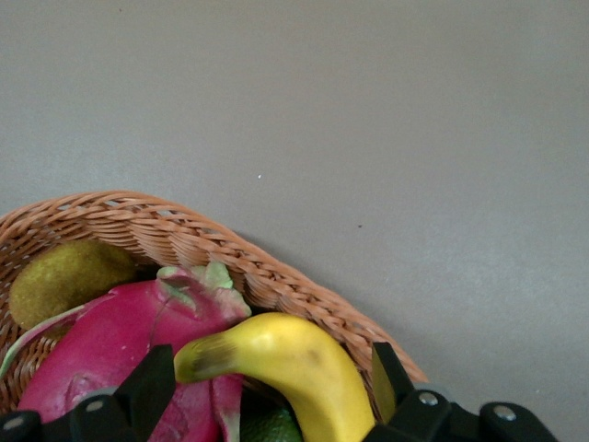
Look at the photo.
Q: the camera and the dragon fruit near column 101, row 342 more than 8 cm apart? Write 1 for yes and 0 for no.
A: 1
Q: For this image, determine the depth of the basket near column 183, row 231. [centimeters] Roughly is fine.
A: ~21 cm
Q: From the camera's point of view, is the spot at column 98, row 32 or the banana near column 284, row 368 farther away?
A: the spot at column 98, row 32
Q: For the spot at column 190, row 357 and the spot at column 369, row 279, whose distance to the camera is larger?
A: the spot at column 369, row 279
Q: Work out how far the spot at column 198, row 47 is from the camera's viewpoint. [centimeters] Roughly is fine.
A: ~29 cm
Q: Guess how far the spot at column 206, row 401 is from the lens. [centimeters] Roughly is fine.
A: ~17 cm
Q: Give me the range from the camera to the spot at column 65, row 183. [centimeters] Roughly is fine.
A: ~28 cm
